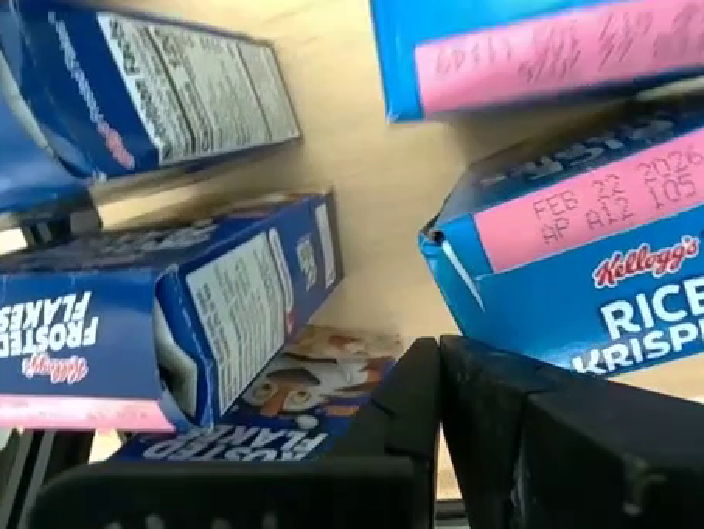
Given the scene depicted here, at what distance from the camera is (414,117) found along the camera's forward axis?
0.292 feet

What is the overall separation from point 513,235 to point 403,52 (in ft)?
0.124

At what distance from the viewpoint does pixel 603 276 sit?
89 millimetres

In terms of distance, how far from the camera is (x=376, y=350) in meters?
0.242

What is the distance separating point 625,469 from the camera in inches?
1.31

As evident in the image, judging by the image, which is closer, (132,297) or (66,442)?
(132,297)

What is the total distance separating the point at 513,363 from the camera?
0.083 m

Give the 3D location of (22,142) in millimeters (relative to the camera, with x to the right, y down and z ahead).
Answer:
(-66, -25, 106)

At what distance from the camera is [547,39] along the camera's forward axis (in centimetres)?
7.6

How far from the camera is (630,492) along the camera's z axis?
33 millimetres

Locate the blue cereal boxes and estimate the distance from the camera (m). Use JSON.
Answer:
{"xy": [633, 238], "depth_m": 0.086}

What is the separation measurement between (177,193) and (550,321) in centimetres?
20.3

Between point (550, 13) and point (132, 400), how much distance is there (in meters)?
0.118

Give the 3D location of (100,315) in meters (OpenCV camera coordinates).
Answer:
(-0.057, 0.011, 0.117)

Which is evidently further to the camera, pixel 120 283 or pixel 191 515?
pixel 120 283

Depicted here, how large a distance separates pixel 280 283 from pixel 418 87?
0.093 m

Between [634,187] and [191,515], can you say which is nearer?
[191,515]

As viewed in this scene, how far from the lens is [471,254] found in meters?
0.095
